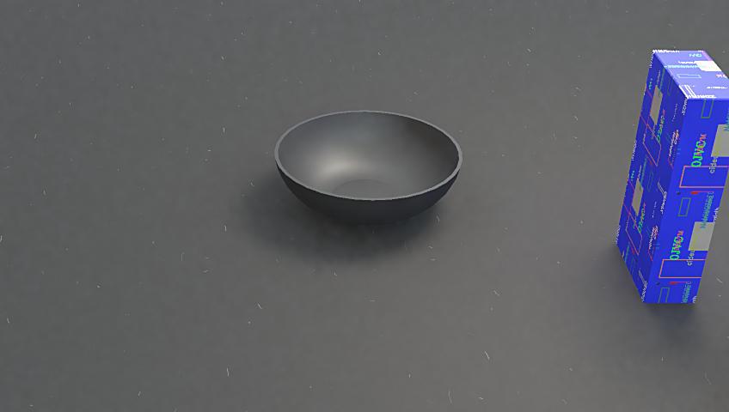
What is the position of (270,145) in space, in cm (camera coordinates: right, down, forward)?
(-9.3, -6.0, 97.2)

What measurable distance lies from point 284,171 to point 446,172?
150mm

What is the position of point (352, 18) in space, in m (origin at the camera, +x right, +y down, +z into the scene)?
(-0.016, -0.243, 1.275)

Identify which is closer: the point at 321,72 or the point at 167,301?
the point at 167,301

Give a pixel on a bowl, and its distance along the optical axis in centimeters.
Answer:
(368,165), 92.5 centimeters

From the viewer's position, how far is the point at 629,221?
0.80 meters

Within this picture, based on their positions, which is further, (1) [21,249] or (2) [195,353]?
(1) [21,249]

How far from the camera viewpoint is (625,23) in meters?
1.29

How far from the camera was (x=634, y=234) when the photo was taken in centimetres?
79.1

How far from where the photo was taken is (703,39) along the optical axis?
1.25 meters

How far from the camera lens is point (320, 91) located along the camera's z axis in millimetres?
1083

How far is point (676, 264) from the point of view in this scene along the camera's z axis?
2.455ft

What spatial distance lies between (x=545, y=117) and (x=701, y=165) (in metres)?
0.35

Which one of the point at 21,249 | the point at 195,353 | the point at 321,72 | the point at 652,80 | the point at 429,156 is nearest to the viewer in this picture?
the point at 195,353

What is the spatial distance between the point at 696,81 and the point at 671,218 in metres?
0.10

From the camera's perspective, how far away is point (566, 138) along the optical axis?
1.00m

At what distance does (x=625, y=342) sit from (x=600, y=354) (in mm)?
26

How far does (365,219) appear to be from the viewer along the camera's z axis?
81.1 centimetres
